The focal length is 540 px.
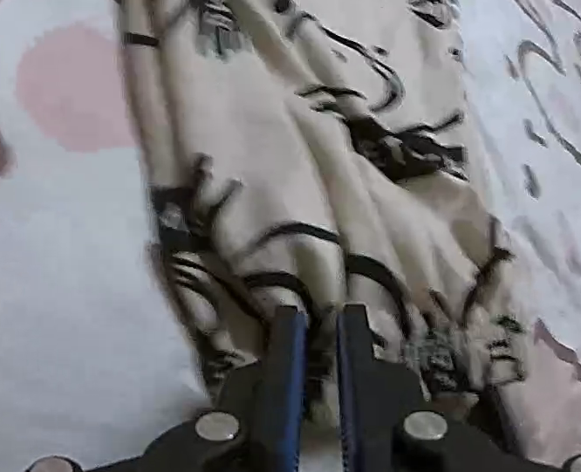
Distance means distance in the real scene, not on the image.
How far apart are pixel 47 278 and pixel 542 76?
440mm

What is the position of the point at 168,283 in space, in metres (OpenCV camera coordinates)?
(-0.034, 0.014, 0.148)

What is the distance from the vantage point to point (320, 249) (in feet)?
0.47

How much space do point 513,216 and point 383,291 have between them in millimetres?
180

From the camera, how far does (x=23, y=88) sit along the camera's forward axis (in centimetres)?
12.8

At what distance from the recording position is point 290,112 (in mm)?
167

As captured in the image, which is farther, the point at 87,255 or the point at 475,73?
the point at 475,73

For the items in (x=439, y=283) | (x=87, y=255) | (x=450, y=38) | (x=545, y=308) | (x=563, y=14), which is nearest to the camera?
(x=87, y=255)

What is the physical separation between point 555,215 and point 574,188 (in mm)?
69

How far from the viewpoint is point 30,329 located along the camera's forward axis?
11.7 cm

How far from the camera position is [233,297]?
14.8cm

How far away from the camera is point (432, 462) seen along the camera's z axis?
79mm

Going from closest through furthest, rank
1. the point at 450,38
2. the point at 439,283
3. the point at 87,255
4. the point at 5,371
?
the point at 5,371
the point at 87,255
the point at 439,283
the point at 450,38

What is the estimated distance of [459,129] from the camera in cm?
23.0

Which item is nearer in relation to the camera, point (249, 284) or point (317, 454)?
point (249, 284)

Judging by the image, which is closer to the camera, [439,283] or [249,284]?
[249,284]

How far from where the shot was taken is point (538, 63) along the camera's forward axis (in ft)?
1.41

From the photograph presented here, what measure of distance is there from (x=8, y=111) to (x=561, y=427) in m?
0.32

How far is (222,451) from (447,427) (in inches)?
1.46

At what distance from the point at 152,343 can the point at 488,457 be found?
3.69 inches

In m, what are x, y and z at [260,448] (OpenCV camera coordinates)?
(-0.005, 0.035, 0.082)

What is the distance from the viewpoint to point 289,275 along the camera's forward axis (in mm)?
141

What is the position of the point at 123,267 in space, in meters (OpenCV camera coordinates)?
(-0.045, 0.009, 0.139)
